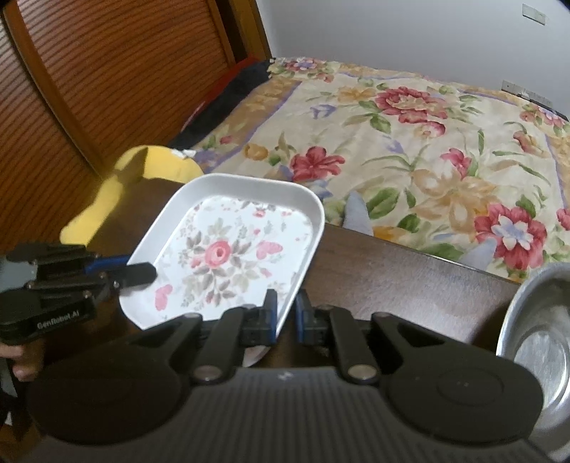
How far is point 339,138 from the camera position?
0.698 metres

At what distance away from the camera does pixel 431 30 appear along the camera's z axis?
42.40 inches

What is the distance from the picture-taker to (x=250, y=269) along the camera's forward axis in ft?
0.574

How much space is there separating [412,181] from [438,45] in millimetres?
1396

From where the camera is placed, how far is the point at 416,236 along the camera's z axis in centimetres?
48.3

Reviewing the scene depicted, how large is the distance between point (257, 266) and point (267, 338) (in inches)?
3.35

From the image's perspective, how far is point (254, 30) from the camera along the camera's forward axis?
1525 millimetres

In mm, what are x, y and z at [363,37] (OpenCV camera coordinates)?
(520, -1337, 1369)

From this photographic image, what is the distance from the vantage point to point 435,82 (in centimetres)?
83.3

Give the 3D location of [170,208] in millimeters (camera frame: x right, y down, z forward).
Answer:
(-97, -22, 205)

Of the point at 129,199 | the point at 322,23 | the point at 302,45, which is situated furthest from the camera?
the point at 302,45

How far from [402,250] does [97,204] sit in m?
0.507

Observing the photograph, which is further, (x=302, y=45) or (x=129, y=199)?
(x=302, y=45)

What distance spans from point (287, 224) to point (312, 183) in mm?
449

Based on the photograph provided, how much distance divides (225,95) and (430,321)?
983 millimetres

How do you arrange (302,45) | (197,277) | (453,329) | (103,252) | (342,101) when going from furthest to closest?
(302,45), (342,101), (103,252), (197,277), (453,329)

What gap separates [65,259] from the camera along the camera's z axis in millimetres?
175

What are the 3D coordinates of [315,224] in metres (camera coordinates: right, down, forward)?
(0.020, -0.007, 0.181)

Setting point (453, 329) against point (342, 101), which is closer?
point (453, 329)

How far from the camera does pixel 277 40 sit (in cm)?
166.1

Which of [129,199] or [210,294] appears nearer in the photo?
[210,294]

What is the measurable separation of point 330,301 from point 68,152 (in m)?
0.806

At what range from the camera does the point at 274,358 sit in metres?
0.146
